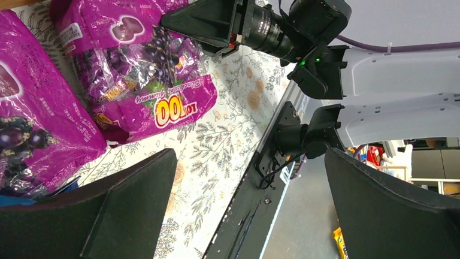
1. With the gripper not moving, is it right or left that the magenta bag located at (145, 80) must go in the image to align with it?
Right.
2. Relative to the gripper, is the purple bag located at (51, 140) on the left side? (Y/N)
Y.
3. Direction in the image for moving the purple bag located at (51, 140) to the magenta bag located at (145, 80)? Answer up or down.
Up.
